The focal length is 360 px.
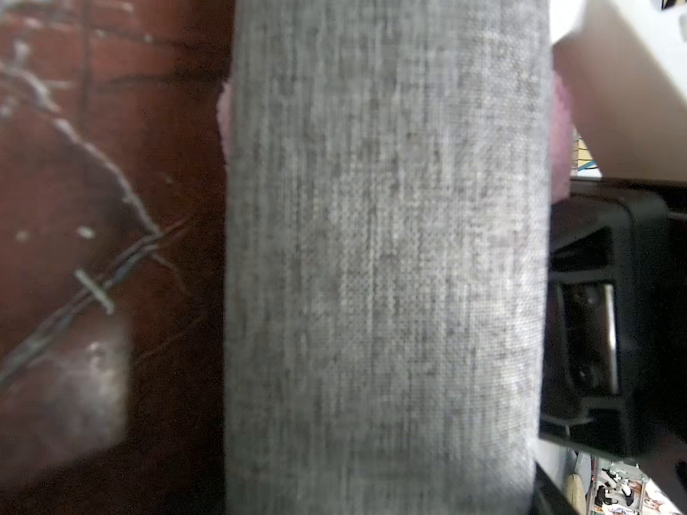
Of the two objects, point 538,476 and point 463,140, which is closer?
point 463,140

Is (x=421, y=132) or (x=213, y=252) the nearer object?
(x=421, y=132)

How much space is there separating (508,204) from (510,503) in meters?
0.051

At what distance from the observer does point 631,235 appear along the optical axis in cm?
8.0

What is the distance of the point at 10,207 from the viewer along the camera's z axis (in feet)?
0.197

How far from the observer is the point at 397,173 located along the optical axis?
0.056 metres

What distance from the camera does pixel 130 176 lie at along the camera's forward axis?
71 mm

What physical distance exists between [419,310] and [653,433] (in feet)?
0.256

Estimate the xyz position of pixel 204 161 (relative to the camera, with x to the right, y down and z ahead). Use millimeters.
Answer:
(-30, -20, 82)

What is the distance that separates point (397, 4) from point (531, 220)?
0.040m

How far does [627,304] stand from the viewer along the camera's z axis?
3.28 inches

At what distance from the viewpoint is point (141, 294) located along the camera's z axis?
0.076 meters

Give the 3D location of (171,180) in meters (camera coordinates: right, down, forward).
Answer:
(-0.035, -0.015, 0.077)

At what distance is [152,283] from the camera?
0.253ft

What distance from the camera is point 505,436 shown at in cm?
6.3

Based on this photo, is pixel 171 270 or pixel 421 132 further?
pixel 171 270

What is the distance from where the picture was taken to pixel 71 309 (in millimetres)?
67

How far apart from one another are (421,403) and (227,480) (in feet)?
0.130

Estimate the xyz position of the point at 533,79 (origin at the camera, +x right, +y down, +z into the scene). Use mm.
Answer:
(33, -29, 57)

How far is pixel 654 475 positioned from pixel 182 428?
0.380 ft

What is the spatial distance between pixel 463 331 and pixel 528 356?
0.62 inches
